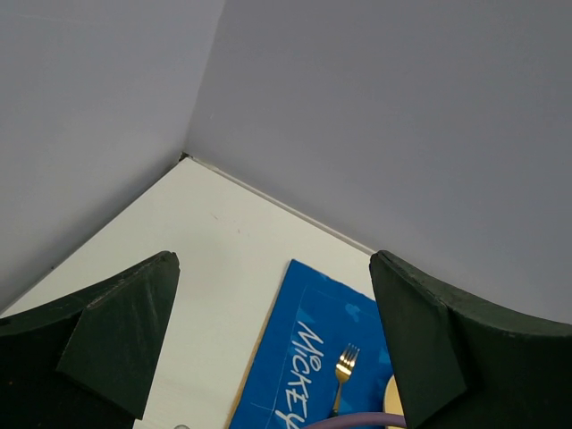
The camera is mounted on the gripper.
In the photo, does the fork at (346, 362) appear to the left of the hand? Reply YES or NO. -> NO
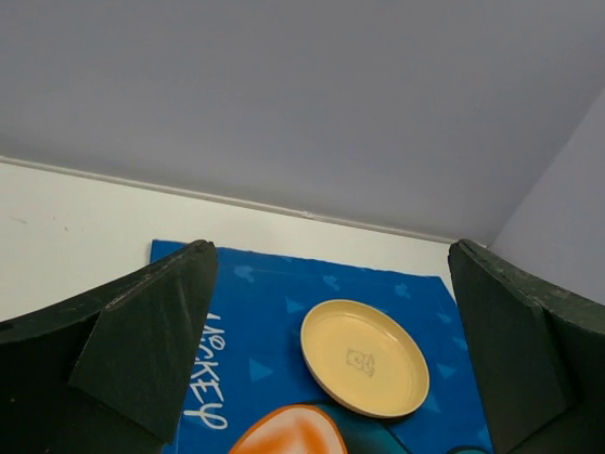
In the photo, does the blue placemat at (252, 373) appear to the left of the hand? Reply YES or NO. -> YES
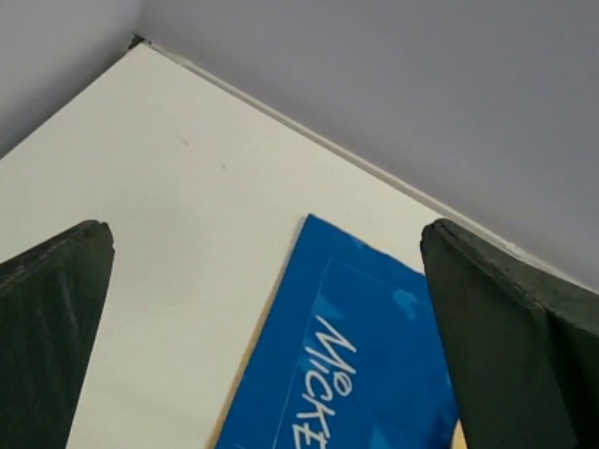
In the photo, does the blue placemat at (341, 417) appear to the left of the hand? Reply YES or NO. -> NO
